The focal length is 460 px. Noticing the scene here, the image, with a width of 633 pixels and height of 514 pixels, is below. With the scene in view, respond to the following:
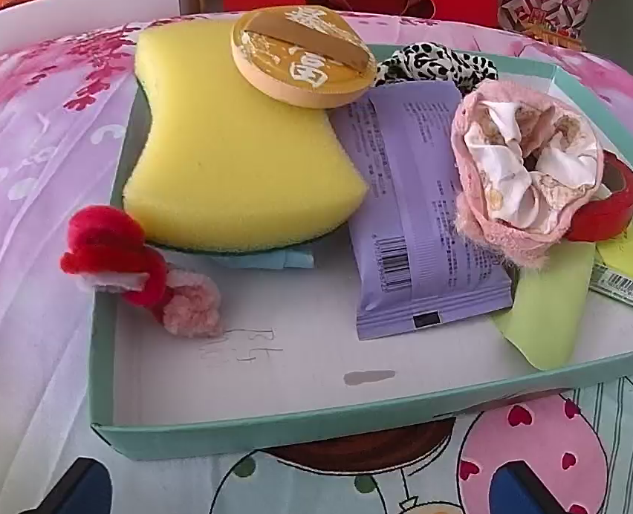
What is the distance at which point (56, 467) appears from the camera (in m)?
0.12

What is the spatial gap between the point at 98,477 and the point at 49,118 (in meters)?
0.26

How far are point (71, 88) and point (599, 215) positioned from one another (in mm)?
331

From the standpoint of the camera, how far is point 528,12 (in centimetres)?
54.1

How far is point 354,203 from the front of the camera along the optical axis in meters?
0.14

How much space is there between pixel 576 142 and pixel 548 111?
0.02 meters

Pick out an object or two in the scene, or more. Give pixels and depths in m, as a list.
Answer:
- round tan puff (304,58): 0.142 m
- yellow sponge (237,154): 0.137 m
- pink scrunchie (527,177): 0.148 m
- red tape roll (612,214): 0.157 m
- purple packet (415,221): 0.156 m
- teal tray (289,437): 0.126 m

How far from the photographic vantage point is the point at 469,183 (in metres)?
0.15

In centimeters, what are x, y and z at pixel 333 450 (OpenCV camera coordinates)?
(0.6, 6.1, 13.6)

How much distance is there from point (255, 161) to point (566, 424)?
0.469 feet

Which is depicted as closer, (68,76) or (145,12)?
(68,76)

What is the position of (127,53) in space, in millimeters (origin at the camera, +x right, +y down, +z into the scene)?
(-145, -167, 316)

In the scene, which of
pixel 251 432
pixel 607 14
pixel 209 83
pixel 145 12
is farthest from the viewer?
pixel 607 14

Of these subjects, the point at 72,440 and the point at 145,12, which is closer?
the point at 72,440

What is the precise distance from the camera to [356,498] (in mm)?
126

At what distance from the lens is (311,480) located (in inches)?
5.09

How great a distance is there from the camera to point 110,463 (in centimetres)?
12.6

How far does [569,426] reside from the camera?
143 millimetres
